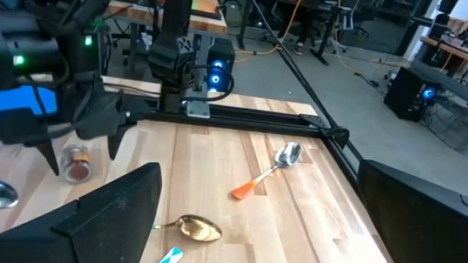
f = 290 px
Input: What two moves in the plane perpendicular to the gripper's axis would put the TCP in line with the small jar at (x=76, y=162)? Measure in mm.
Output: 257 millimeters left; 139 millimeters down
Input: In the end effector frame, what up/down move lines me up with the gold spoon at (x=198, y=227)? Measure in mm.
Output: 210 millimeters down
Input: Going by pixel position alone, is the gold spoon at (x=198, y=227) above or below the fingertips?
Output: below
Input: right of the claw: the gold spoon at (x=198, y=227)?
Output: nope
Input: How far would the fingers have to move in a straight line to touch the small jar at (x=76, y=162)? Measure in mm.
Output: 407 millimeters
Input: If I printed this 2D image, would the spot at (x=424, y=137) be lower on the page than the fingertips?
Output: nope
